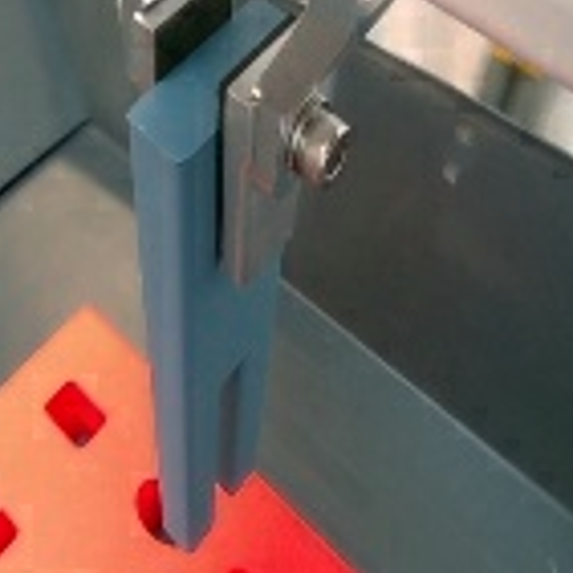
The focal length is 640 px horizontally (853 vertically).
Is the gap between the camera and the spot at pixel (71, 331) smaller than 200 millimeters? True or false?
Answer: false
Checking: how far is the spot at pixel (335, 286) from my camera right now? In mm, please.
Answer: about 482 millimeters
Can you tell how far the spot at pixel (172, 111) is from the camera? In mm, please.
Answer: about 120 millimeters
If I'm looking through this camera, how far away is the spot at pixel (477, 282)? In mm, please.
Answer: about 421 millimeters
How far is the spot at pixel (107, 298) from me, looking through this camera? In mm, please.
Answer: about 480 millimeters
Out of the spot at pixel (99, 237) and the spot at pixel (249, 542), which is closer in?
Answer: the spot at pixel (249, 542)
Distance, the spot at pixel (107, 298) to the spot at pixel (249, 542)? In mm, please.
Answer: about 207 millimeters
